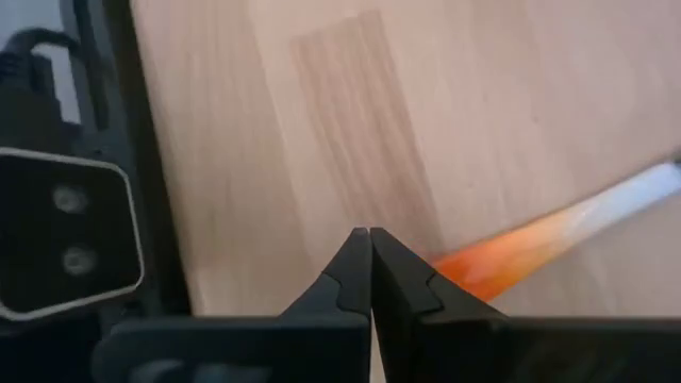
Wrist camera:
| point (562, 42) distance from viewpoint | 114 millimeters |
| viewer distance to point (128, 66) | 138 millimeters |
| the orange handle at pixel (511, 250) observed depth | 111 millimeters |
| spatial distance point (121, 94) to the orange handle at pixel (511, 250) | 154 millimeters |
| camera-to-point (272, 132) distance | 127 millimeters |
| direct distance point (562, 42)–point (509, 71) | 20 millimeters |
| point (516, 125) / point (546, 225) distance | 34 millimeters |
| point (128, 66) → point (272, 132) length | 68 millimeters |
